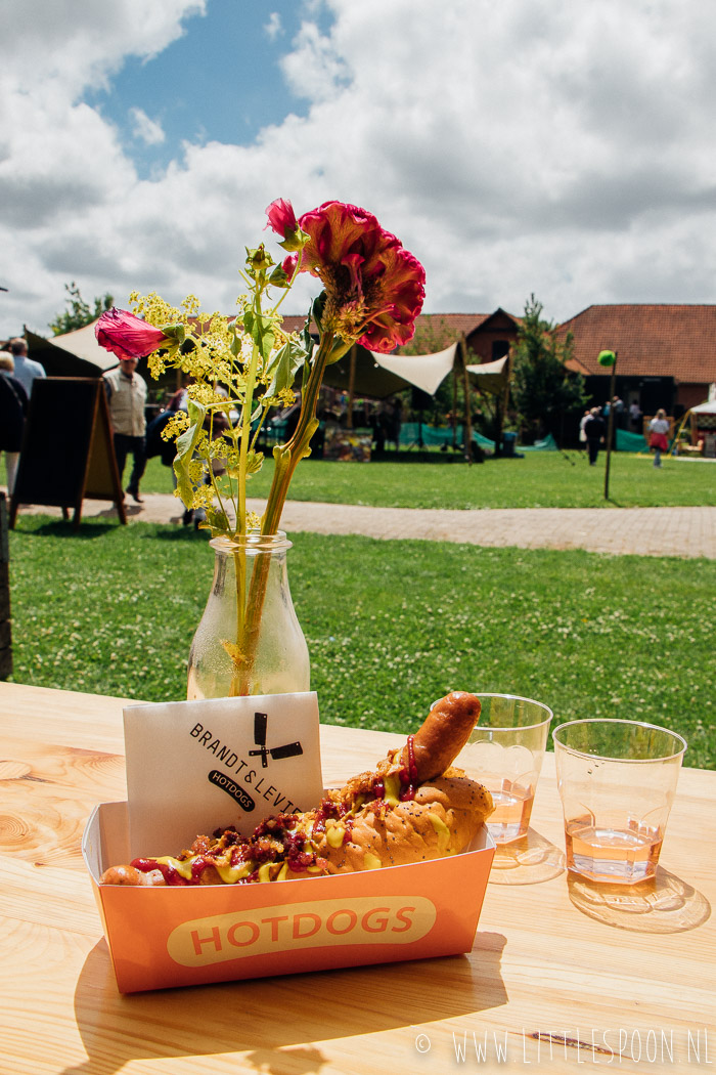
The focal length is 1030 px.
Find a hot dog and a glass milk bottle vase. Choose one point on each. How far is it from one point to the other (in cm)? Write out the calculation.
Hot dog: at (351, 817), depth ≈ 50.1 cm
Glass milk bottle vase: at (250, 625), depth ≈ 54.3 cm
Gap across the image ≈ 10.5 cm
Depth gap = 54.3 − 50.1 = 4.2 cm
Distance = √(gap across the image² + depth gap²) = √(10.5² + 4.2²) = 11.3 cm
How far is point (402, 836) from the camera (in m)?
0.484
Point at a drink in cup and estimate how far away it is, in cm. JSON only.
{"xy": [616, 796], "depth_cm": 56.1}
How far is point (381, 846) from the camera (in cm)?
48.1
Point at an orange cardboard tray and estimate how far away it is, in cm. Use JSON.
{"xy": [279, 915], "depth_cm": 46.0}
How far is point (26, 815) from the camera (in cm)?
62.8
